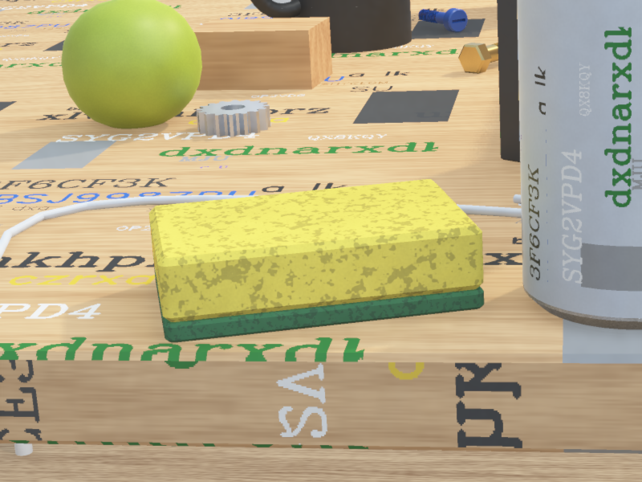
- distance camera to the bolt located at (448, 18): 929 millimetres
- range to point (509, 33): 587 millimetres
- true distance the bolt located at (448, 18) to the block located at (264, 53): 190 millimetres
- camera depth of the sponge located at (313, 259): 422 millimetres
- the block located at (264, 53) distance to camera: 782 millimetres
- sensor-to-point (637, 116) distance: 389 millimetres
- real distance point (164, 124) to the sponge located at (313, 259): 310 millimetres
